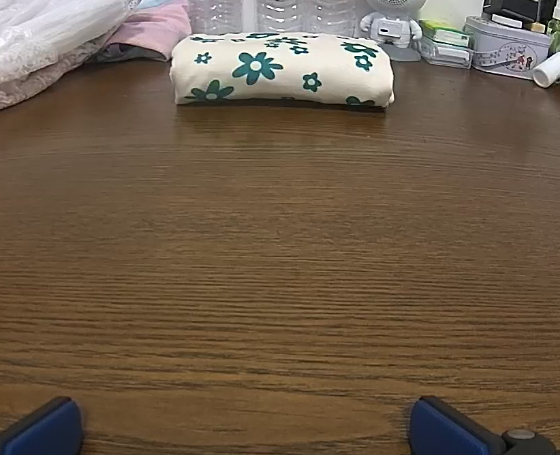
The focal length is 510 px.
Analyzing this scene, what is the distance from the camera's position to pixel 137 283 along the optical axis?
21.3cm

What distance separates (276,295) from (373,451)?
82 millimetres

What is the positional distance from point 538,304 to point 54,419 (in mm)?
205

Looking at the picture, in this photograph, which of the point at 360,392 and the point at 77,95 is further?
the point at 77,95

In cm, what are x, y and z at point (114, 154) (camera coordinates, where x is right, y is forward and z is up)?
(-11.1, 32.7, 5.1)

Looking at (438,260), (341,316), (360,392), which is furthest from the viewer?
(438,260)

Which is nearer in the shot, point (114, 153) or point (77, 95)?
point (114, 153)

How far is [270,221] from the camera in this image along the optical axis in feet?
0.85

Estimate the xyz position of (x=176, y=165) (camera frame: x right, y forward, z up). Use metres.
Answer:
(-0.065, 0.312, 0.039)

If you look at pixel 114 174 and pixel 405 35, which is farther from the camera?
pixel 405 35

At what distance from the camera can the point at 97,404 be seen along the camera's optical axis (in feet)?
0.52

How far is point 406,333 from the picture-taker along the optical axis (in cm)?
19.4

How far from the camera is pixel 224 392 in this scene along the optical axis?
0.17 metres

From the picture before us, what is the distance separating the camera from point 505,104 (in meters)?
0.48

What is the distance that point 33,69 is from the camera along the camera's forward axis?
16.42 inches

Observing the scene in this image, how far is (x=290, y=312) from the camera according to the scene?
20.2cm

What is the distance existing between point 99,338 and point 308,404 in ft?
0.28

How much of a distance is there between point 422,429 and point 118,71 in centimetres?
48.8

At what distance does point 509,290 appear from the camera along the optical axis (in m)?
0.22

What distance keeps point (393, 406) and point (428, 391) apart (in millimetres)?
15

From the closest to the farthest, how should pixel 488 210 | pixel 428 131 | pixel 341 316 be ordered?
pixel 341 316 < pixel 488 210 < pixel 428 131

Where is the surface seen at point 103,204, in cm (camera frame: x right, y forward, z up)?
(-9.7, 27.0, 1.4)

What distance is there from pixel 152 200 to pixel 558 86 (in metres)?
0.58
